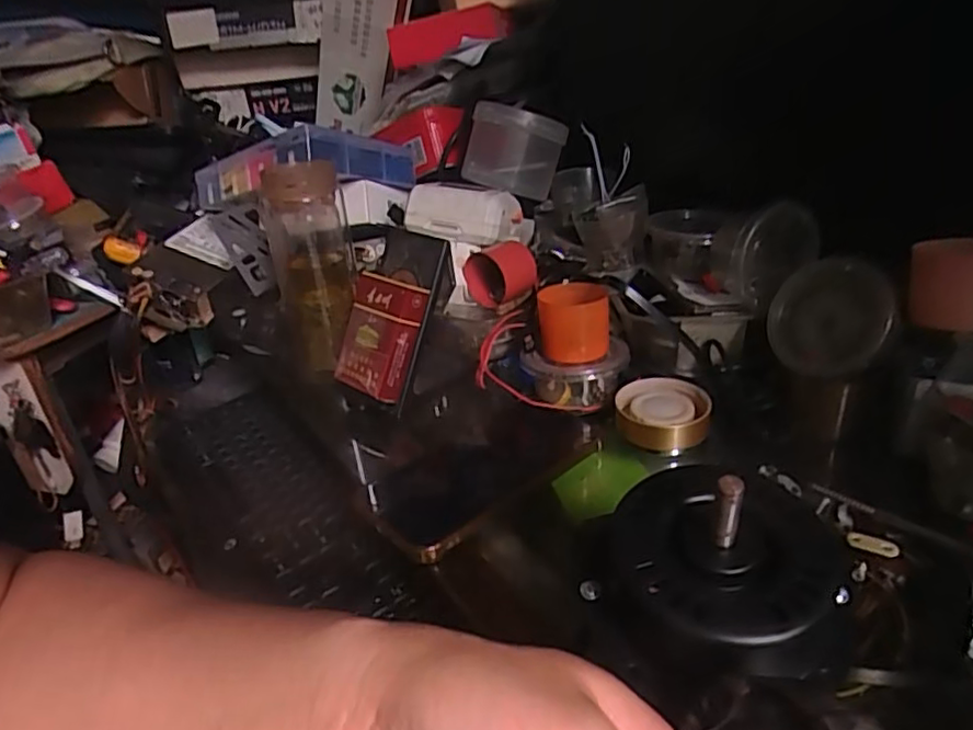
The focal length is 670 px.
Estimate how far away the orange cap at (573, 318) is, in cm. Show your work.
Opposite edges: (573, 281), (573, 365)
Actual size: about 6.4 cm
Size in the image = 365 - 281 = 84 px
Depth = focal length * actual size / size in the image = 670 * 6.4 / 84 = 51.0 cm
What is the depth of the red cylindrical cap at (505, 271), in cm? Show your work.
Opposite edges: (467, 287), (535, 262)
Actual size: about 6.0 cm
Size in the image = sqrt((535 - 467)^2 + (287 - 262)^2) = 72 px
Depth = focal length * actual size / size in the image = 670 * 6.0 / 72 = 55.8 cm
